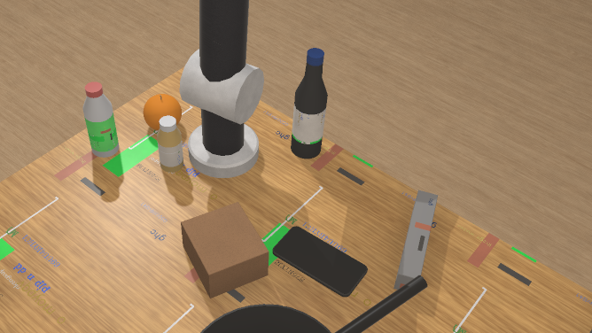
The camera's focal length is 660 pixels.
[request] Which one is more in the foreground, point <331, 269> or point <193, 27>?
[reply] point <331, 269>
[request] What's the distance between the box seen at <416, 238> and point <226, 208> in millimetres?
[reply] 324 mm
[request] Tell me how far into the scene point <453, 285> sits, measured from the camera. Measure in millimetres.
[reply] 1111 mm
[request] Could you estimate how far the phone seen at <320, 261> is from the camera in millimetres?
[reply] 1117 mm
[request] The bottle seen at <169, 145>: less than 520 mm from camera? Yes or no?
[reply] no
[request] distance camera the box seen at <416, 238>
Measure in millimetres.
[reply] 1120 mm
[request] What's the distance to point <226, 208> from the camera position in millimetres?
[reply] 1109 mm
